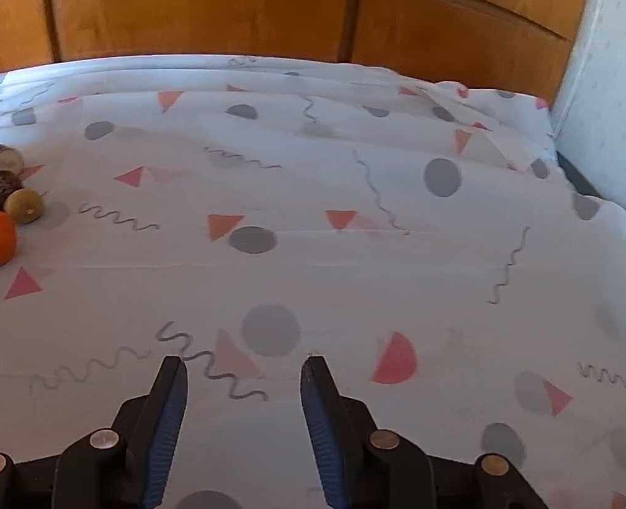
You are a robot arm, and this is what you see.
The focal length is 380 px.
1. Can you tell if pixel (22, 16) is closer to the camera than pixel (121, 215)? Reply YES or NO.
NO
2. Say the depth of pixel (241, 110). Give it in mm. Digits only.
343
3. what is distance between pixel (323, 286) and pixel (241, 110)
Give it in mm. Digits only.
209
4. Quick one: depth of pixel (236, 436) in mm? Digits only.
153
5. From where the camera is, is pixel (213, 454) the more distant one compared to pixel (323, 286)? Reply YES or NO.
NO
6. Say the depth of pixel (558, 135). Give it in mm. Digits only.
541
